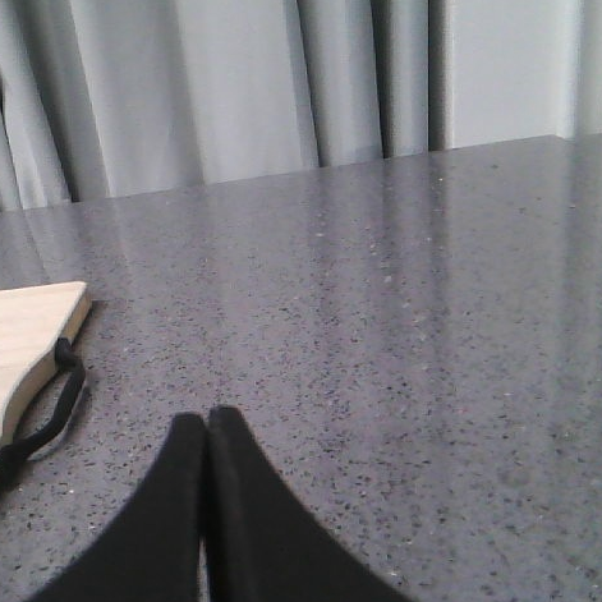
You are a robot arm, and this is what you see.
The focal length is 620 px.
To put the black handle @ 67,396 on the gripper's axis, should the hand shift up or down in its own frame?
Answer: Move the gripper down.
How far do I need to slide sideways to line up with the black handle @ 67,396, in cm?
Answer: About 6.9 centimeters to the left.
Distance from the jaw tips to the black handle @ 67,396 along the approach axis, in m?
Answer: The black handle @ 67,396: 0.170 meters.
